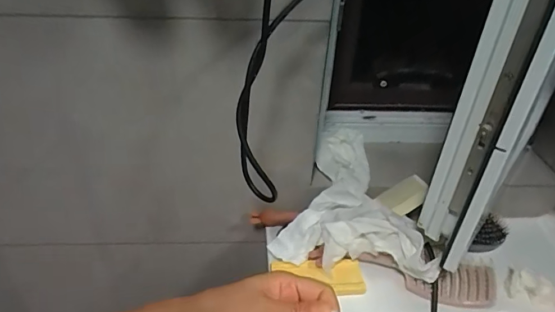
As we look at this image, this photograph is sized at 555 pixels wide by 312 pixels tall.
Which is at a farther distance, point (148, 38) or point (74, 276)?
point (74, 276)

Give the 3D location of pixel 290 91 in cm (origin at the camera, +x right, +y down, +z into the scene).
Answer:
(1.9, -9.5, 62.6)

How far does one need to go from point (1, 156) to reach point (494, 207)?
31.20 inches

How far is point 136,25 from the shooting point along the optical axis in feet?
1.559

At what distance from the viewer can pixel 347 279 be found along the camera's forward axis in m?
0.602

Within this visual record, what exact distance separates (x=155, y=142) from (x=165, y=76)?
12.9 cm

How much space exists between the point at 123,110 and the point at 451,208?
45.1 cm

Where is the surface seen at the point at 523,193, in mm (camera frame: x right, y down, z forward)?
(404, 62, 699)

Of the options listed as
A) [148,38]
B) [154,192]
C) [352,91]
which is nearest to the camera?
[148,38]

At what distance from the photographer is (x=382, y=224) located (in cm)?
59.9

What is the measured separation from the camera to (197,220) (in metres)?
0.710

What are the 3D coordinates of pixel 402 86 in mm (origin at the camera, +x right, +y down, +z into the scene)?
(230, -128, 779)

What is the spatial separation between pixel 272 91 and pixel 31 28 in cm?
31.3

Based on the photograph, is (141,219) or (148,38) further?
(141,219)

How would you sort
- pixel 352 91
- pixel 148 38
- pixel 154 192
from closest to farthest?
pixel 148 38, pixel 154 192, pixel 352 91

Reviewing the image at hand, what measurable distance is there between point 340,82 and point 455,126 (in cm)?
31.6

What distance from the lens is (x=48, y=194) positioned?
26.72 inches

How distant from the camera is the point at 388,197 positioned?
2.142 ft

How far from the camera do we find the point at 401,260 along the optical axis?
0.585 m

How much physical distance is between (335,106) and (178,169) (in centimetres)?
30.6

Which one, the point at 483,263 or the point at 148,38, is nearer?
the point at 148,38

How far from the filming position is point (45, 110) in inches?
23.15

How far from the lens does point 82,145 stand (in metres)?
0.627
